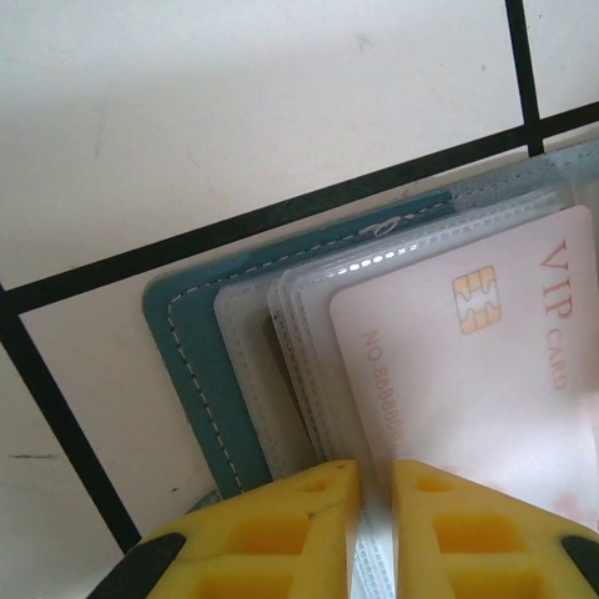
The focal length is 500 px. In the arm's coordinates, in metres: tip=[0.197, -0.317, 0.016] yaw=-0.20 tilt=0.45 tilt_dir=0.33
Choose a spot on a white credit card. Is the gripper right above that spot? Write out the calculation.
White credit card: pixel (471, 346)
Spot straight below the gripper: (371, 482)
Error right in the picture ≈ 0.018 m
Error up in the picture ≈ 0.026 m
Picture right, in the arm's axes = (cos(yaw), sin(yaw)) = (cos(-0.20), sin(-0.20)) = (0.980, -0.199)
Picture up, in the arm's axes = (-sin(yaw), cos(yaw)) = (0.199, 0.980)
Move = error right × picture right + error up × picture up = 0.018 × (0.980, -0.199) + 0.026 × (0.199, 0.980) = (0.023, 0.022) m
New position = tip + move = (0.197, -0.317) + (0.023, 0.022) = (0.220, -0.295) m
Length of the move = √(0.023² + 0.022²) = 0.032 m
Lined up (within 0.02 m)? 0.032 ≥ 0.02, so no
